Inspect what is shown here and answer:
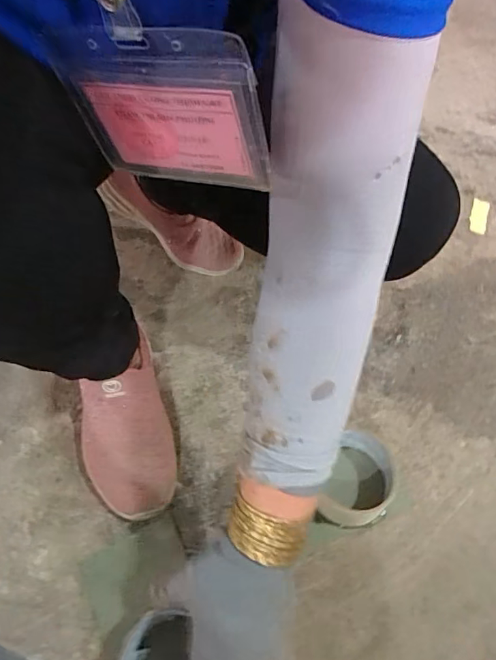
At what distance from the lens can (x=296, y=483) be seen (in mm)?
298

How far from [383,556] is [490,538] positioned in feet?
0.356

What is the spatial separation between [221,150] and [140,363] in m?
0.305

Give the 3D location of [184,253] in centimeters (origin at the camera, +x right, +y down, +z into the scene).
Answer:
(-8.8, -10.7, 66.0)

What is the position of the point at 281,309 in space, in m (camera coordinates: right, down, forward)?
(0.021, -0.012, 0.287)

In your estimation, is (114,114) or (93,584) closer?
(114,114)

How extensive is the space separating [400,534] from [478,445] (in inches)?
5.34

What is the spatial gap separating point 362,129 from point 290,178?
4.3cm

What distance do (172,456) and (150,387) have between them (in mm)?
76

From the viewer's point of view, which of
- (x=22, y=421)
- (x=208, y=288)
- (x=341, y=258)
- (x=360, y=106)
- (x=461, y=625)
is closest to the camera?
(x=360, y=106)

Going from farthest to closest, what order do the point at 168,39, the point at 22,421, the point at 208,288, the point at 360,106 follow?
the point at 208,288, the point at 22,421, the point at 360,106, the point at 168,39

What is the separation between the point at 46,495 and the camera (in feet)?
1.620

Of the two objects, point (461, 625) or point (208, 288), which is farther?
point (208, 288)

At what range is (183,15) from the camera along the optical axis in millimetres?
233

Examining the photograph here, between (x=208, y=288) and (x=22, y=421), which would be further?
(x=208, y=288)

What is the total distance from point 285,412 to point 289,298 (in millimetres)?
71

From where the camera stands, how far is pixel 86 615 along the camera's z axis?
431 millimetres

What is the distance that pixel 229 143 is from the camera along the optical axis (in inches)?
8.90

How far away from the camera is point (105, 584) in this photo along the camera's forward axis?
0.445 m

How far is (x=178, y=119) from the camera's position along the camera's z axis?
222 mm

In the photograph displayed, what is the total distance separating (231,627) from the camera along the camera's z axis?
0.323 m

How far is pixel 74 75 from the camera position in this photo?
0.216 meters

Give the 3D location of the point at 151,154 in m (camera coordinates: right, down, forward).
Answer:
(-0.051, -0.093, 0.249)
